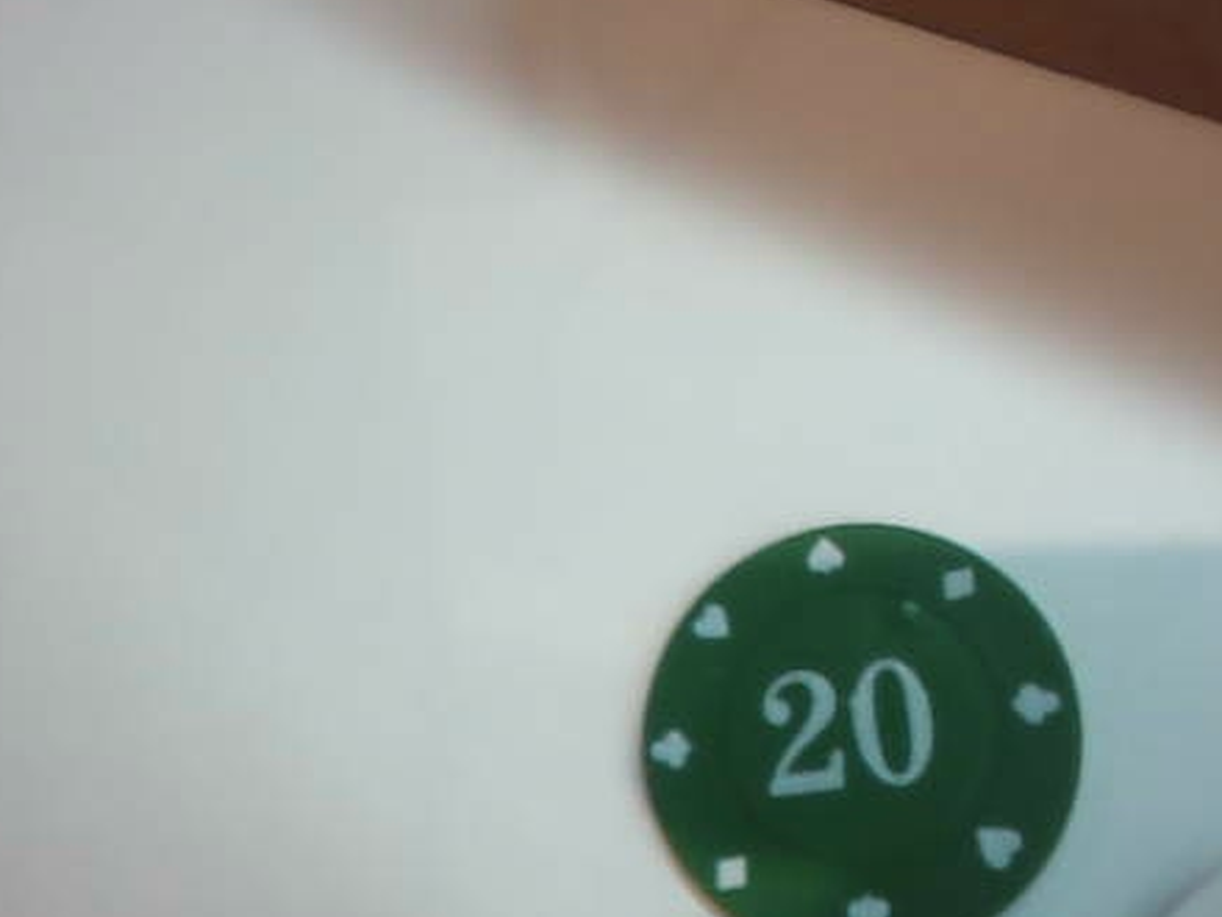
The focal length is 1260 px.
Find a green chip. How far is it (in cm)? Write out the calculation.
Location: (862, 723)
Opposite edges: (645, 741), (1078, 741)
Apparent size = 1078 − 645 = 433 px
True size ≈ 3.8 cm
Depth = focal length × true size ÷ apparent size = 1260 × 3.8 ÷ 433 = 11.1 cm
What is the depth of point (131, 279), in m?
0.16
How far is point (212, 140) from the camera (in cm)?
16.3
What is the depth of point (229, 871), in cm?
13.1
